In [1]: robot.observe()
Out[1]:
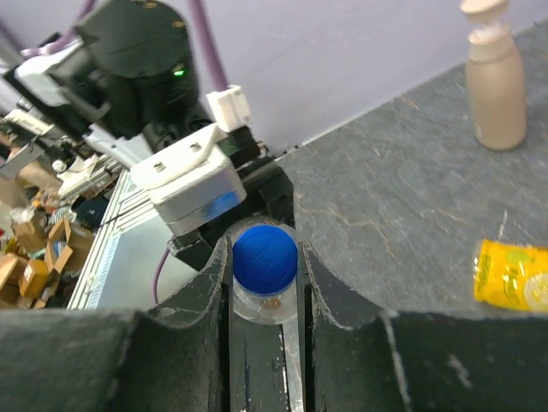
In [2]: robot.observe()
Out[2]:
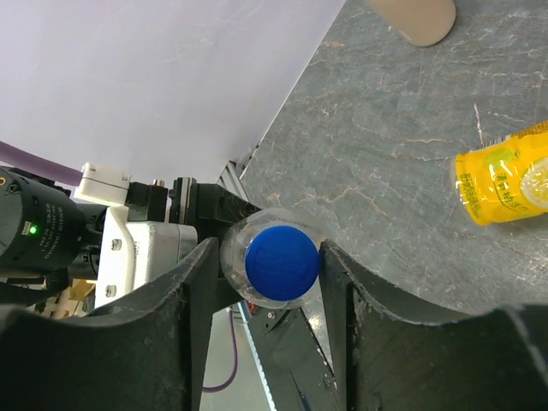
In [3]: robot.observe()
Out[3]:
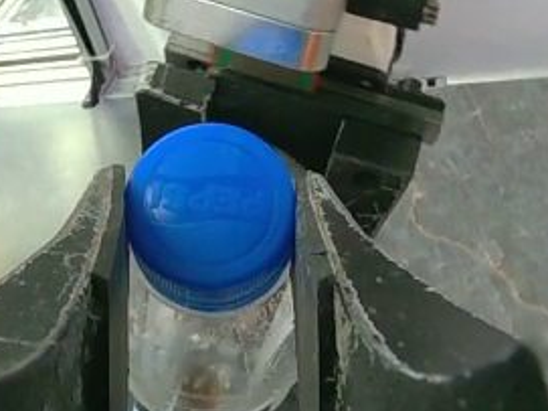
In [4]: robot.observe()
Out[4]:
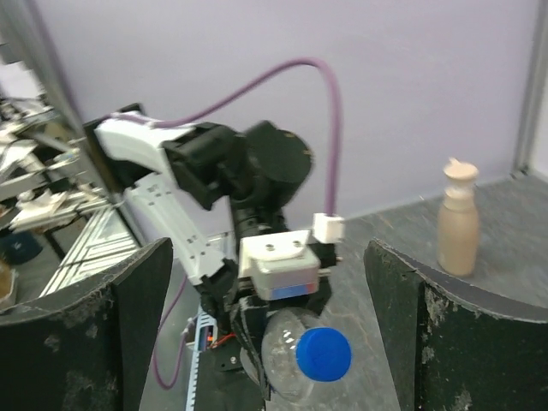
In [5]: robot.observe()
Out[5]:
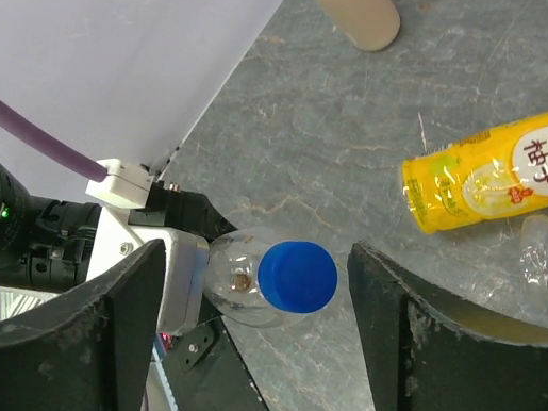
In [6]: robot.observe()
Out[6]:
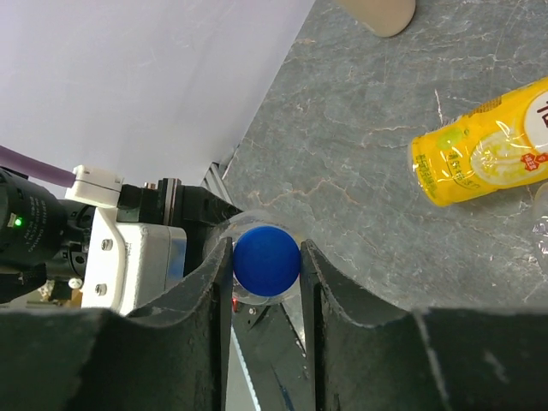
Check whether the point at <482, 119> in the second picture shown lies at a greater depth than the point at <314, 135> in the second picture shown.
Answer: Nope.
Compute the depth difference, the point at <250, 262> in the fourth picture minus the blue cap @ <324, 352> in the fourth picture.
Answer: 4.3 cm.
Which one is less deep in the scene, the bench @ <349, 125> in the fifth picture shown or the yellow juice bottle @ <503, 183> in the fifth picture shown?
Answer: The yellow juice bottle.
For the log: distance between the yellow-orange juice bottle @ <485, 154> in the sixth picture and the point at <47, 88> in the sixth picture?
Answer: 67.5 cm.
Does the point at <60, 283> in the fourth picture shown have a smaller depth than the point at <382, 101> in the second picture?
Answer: Nope.
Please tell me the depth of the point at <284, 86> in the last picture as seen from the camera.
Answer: 60.9 cm.
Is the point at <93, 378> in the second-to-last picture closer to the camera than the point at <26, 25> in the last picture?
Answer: Yep.
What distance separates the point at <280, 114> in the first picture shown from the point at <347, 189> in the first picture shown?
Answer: 28.0 cm.
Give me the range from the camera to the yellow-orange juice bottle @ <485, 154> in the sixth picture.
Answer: 24.3 cm.
